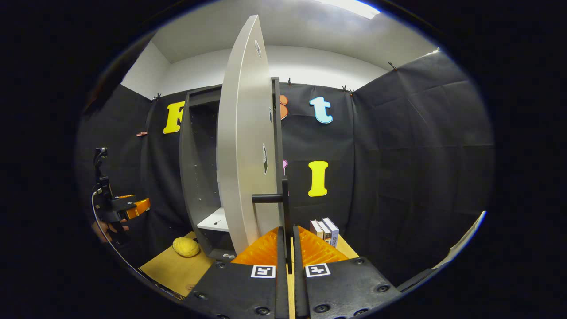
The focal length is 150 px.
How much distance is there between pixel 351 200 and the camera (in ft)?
3.066

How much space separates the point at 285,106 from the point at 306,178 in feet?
1.822

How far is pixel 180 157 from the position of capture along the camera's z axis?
38.5cm

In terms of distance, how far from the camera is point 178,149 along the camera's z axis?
0.766m

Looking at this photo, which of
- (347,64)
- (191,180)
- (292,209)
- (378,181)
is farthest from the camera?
(347,64)

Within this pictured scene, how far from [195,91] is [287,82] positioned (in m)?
0.774

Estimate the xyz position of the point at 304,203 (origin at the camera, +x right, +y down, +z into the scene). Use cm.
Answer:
(13.8, 30.5, 90.4)

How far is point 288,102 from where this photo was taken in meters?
0.875

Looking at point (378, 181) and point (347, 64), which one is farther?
point (347, 64)

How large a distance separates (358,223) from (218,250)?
2.966 feet

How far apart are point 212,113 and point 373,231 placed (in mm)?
1162

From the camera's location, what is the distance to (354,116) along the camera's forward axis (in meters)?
0.923

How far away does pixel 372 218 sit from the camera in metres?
0.713

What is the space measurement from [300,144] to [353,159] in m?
0.414

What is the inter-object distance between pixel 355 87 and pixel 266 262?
143.0cm

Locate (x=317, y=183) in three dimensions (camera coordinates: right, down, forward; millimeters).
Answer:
(222, 156, 912)

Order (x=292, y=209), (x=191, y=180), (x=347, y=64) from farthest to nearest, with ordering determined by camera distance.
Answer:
1. (x=347, y=64)
2. (x=292, y=209)
3. (x=191, y=180)

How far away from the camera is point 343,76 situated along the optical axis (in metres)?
1.024

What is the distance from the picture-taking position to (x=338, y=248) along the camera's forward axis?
0.581 m

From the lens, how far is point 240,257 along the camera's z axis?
77mm

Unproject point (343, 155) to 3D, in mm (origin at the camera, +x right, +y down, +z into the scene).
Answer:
(416, -60, 926)

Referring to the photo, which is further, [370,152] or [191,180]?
[370,152]
